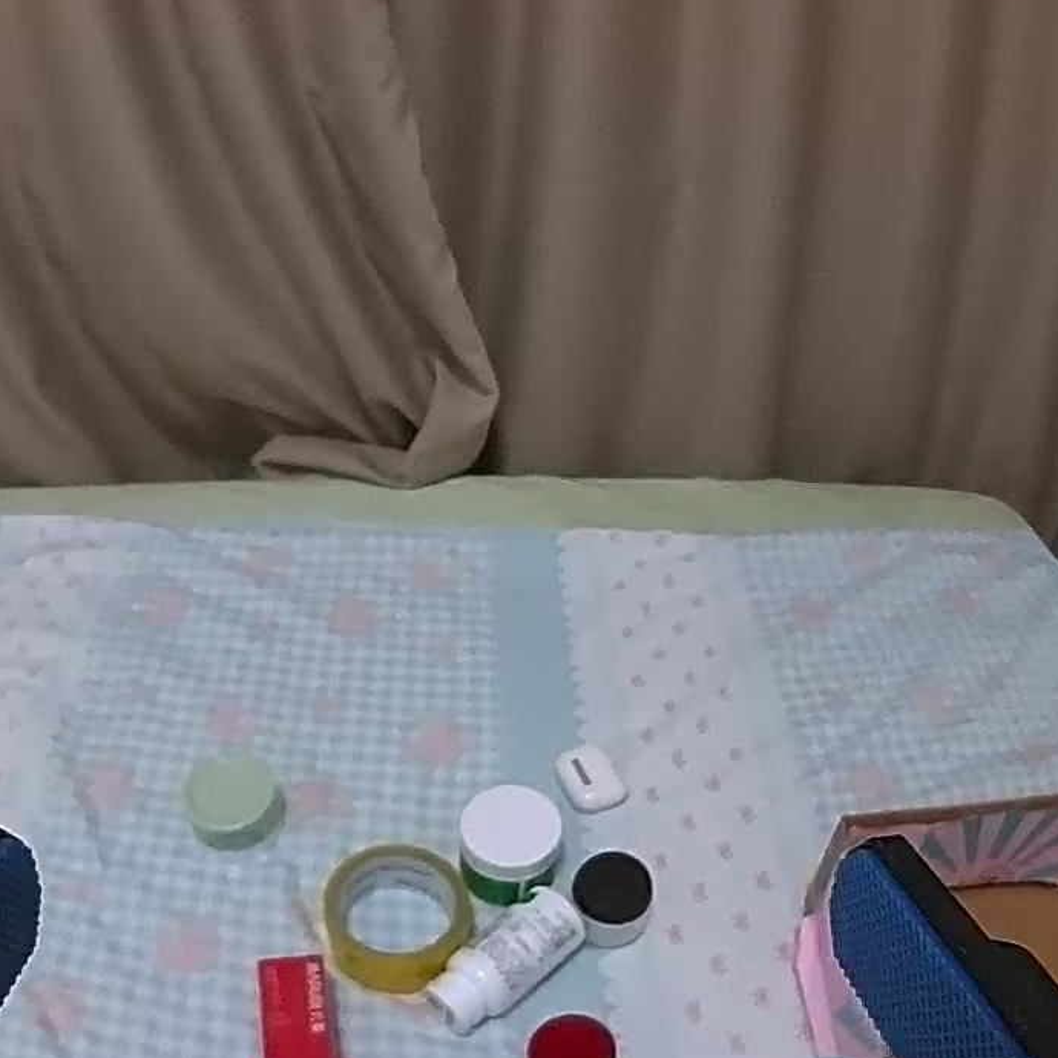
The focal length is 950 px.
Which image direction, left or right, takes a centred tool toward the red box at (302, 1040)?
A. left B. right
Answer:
A
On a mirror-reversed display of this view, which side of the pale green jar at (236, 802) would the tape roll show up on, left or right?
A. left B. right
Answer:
A
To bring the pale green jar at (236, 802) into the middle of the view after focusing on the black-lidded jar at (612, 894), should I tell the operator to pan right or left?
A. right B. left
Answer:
B
